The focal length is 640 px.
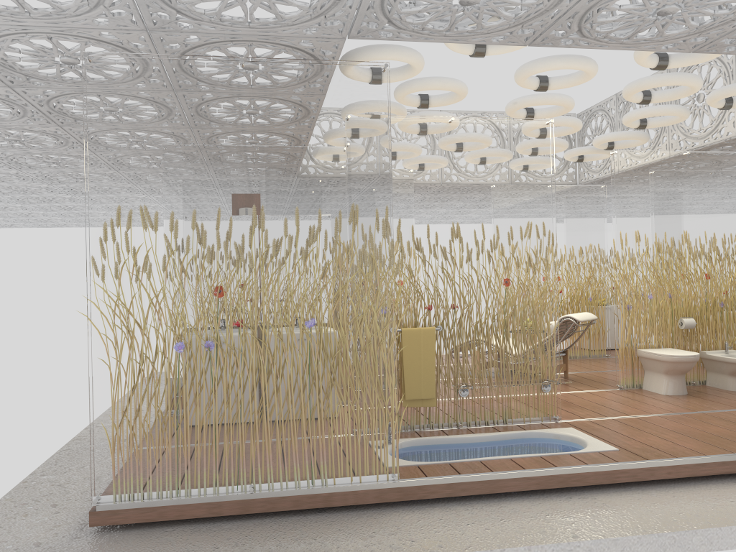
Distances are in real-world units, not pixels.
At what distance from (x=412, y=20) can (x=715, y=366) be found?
5290 mm

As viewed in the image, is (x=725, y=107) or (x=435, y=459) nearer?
(x=435, y=459)

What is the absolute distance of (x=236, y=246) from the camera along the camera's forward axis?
149 inches

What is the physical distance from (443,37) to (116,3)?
76.4 inches

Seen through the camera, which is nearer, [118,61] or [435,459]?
[118,61]

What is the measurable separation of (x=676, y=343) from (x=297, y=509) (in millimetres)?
4956

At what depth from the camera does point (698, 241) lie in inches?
279

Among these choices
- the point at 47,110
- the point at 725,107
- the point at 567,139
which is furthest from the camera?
the point at 567,139

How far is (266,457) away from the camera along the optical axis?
3806 mm

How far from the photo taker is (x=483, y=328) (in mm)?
5349

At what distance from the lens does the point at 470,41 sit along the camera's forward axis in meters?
4.14

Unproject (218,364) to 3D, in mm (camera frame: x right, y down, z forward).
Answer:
(-881, 520, 3764)

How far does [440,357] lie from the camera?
528 centimetres

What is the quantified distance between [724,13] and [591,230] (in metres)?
5.98

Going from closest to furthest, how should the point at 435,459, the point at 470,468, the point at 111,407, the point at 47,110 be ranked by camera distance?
the point at 111,407 → the point at 470,468 → the point at 435,459 → the point at 47,110

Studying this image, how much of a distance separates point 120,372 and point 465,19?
308 centimetres

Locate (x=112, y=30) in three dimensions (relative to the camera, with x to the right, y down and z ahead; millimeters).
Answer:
(-1534, -1474, 3827)

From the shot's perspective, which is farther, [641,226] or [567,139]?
[567,139]

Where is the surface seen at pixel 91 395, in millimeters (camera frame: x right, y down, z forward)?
(-1580, 684, 3645)

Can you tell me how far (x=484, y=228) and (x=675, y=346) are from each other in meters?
3.17

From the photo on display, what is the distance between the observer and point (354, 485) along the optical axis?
391cm

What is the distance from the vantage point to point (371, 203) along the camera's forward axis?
3.93 m

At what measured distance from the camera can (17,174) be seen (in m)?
8.60
